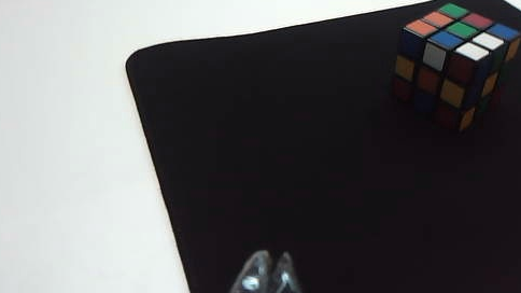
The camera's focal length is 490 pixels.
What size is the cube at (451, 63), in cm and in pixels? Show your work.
Physical span ≈ 7.9 cm
Endpoints: (429, 118), (472, 12)
Apparent span = √((472 − 429)² + (118 − 12)²) = 114 px
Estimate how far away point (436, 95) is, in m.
0.321
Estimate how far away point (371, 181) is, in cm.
28.6
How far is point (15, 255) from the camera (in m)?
0.238
